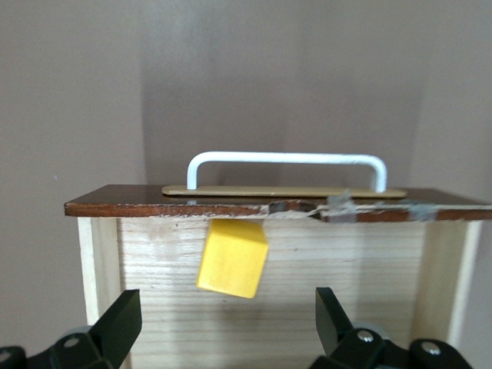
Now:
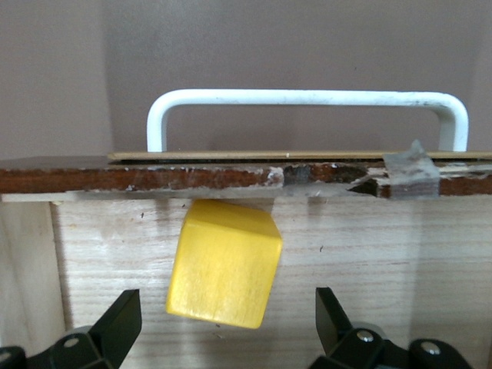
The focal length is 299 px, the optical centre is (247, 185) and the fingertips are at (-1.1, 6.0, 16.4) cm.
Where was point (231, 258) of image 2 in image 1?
[237, 255]
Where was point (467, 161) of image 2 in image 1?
[381, 199]
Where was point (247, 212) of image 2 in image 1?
[247, 225]
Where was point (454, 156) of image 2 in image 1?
[374, 196]
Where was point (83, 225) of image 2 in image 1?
[137, 231]
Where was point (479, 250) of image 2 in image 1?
[403, 253]
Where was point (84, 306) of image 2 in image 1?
[135, 285]
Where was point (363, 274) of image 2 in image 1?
[324, 268]
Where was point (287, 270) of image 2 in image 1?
[272, 264]
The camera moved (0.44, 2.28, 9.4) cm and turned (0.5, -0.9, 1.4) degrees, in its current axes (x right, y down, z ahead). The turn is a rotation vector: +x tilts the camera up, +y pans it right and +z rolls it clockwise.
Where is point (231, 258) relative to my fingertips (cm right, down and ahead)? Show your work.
Match in image 1: (237, 255)
Lens distortion: small
Corrected for the turn = (237, 255) rotated by (-0.5, 0.9, -1.4) degrees = (243, 258)
Parallax in x = 243 − 231 = 12 px
Pixels from centre = 243 − 247 = -4 px
Depth = (focal length × move right − pixels from centre × move ahead) / parallax = (299 × 0.44 − (-4) × 9.4) / 12 = (131.56 − (-37.6)) / 12 = 169.16 / 12 = 14.1 cm
Right of the camera = (x − centre x) × depth / focal length = (231 − 247) × 14.1 / 299 = -0.8 cm
Down from the camera = (y − centre y) × depth / focal length = (258 − 185) × 14.1 / 299 = 3.4 cm
Offset = (right, down, depth) − fingertips = (-0.8, 3.4, 14.1) − (-1.1, 6.0, 16.4) = (0.3, -2.6, -2.3) cm
Is that point where the fingertips would close? no
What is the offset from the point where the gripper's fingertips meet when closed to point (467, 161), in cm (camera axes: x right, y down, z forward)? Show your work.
Match in image 1: (381, 199)
Lens distortion: small
Corrected for the turn = (381, 199) rotated by (-0.5, 0.9, -1.4) degrees = (387, 198)
Parallax in x = 387 − 467 = -80 px
Pixels from centre = 387 − 247 = 140 px
Depth = (focal length × move right − pixels from centre × move ahead) / parallax = (299 × 0.44 − 140 × 9.4) / (-80) = (131.56 − 1316) / (-80) = -1184.44 / (-80) = 14.8 cm
Right of the camera = (x − centre x) × depth / focal length = (467 − 247) × 14.8 / 299 = 10.9 cm
Down from the camera = (y − centre y) × depth / focal length = (161 − 185) × 14.8 / 299 = -1.2 cm
Offset = (right, down, depth) − fingertips = (10.9, -1.2, 14.8) − (-1.1, 6.0, 16.4) = (12.0, -7.2, -1.6) cm
Is that point where the fingertips would close? no
